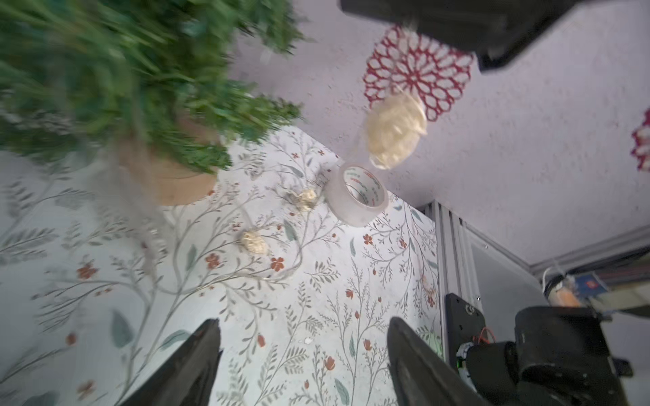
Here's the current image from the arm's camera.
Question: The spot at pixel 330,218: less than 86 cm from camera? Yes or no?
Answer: yes

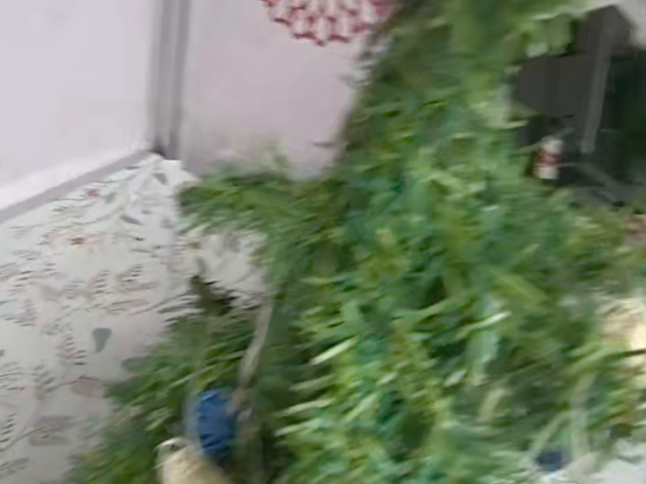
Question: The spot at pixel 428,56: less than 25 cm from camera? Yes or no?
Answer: yes

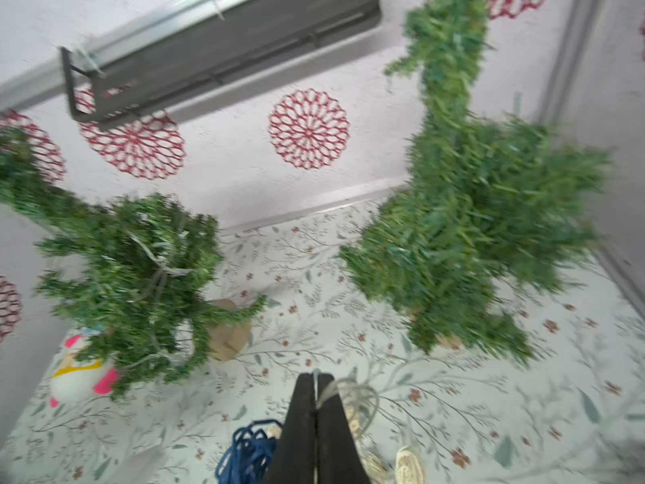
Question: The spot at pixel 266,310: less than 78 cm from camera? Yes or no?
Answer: yes

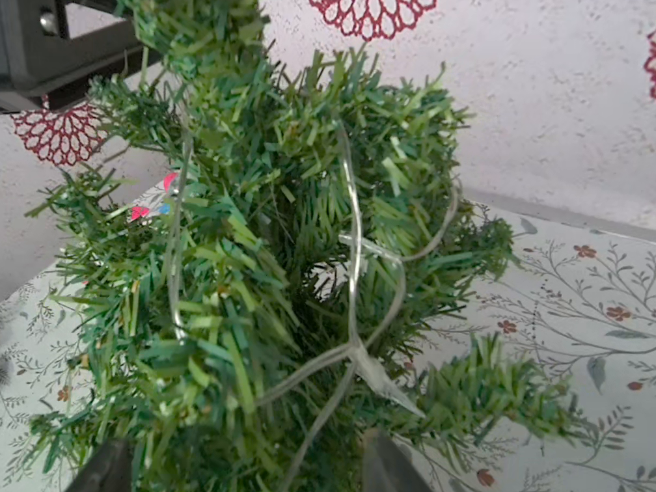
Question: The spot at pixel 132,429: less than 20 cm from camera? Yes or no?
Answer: yes

